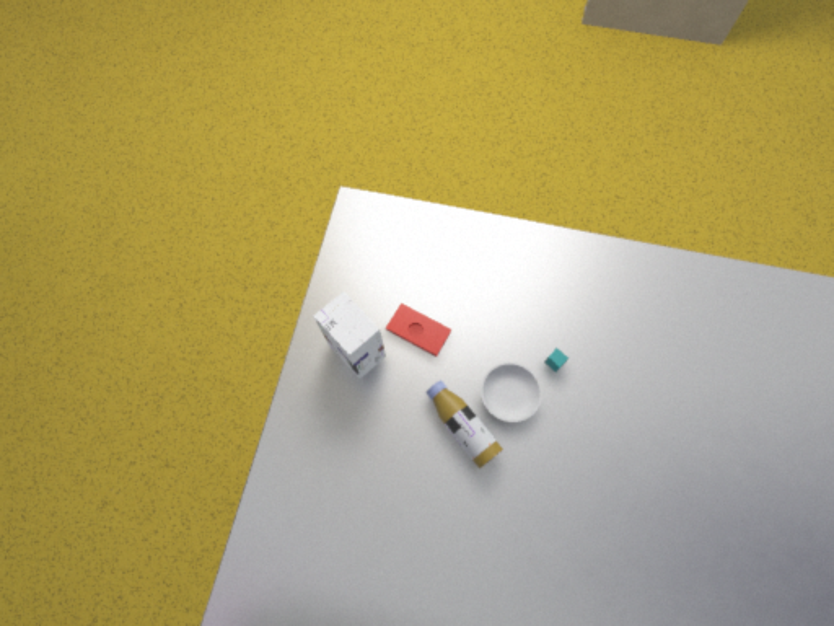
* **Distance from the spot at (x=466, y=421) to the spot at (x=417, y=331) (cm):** 16.5
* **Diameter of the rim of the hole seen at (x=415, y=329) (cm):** 2.4
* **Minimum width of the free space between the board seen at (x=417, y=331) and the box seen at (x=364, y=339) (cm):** 2.8
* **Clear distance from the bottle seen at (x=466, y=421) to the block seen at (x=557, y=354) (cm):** 13.7
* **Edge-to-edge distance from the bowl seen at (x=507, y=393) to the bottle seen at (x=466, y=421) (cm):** 1.9
